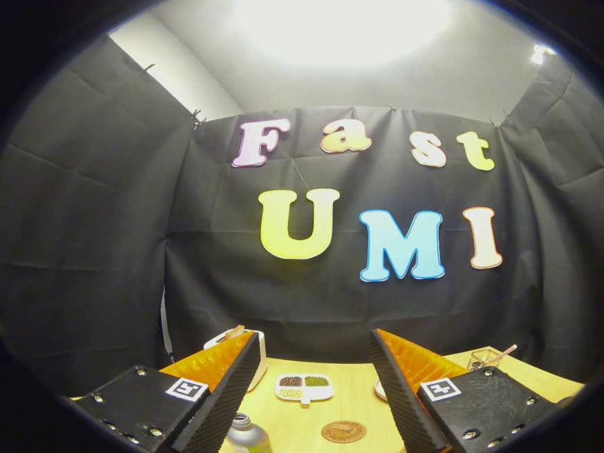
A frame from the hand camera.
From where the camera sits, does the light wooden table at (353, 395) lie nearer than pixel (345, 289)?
yes

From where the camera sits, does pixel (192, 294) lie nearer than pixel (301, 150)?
yes

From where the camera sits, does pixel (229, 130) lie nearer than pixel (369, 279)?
no

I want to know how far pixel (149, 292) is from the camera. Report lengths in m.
That's 0.782 m.

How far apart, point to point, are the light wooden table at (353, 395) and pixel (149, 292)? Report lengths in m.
About 0.893 m apart.

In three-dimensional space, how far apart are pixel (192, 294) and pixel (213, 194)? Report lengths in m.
About 0.507 m.

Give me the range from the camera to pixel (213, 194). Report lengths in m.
About 0.977 m from the camera.

